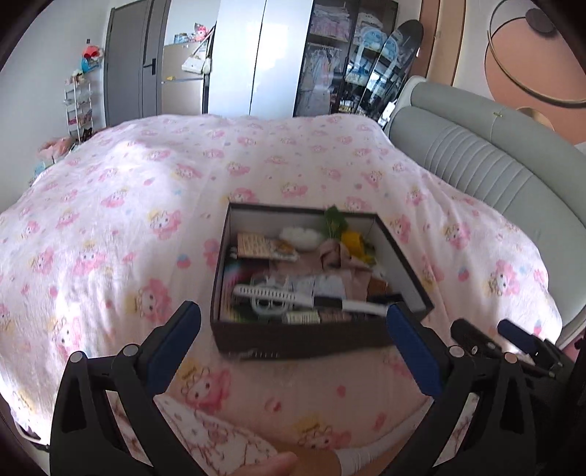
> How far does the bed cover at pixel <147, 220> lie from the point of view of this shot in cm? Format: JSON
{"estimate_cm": 43.6}
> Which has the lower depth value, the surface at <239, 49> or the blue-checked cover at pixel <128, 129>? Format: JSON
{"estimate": null}
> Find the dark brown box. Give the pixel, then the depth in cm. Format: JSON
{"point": [293, 339], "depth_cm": 25.0}
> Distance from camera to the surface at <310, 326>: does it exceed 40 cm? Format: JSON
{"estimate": false}
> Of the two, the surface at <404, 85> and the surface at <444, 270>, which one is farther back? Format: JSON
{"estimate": "surface at <404, 85>"}
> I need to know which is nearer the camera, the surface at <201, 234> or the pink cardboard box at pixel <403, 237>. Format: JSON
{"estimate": null}
